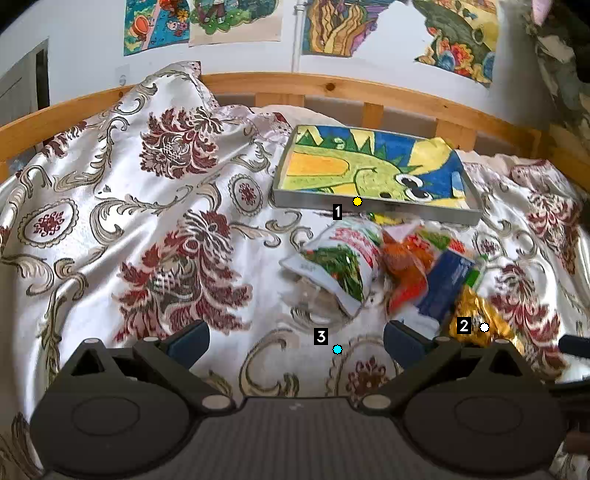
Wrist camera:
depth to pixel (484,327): 211 millimeters
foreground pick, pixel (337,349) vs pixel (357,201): pixel (337,349)
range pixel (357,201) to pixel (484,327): 258 millimeters
